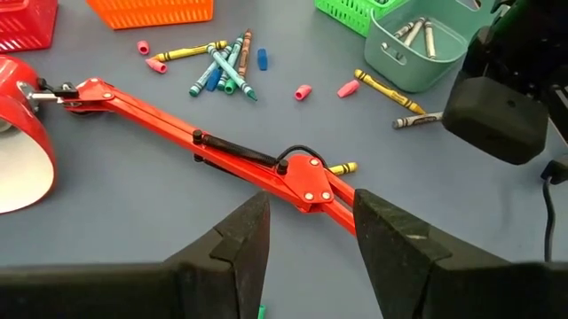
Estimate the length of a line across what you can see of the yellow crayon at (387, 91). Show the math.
True size ≈ 9.0 cm
Opposite edges: (354, 71), (424, 113)
Apparent size = sqrt((424 - 354)^2 + (113 - 71)^2) = 82 px
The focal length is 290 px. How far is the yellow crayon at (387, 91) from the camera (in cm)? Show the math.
Distance = focal length * true size / apparent size = 290 * 9.0 / 82 = 31.8 cm
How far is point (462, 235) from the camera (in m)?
0.256
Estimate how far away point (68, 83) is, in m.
0.263
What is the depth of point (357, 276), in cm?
23.5
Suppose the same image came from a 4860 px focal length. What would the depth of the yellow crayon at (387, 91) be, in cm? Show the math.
Distance = focal length * true size / apparent size = 4860 * 9.0 / 82 = 533.4 cm
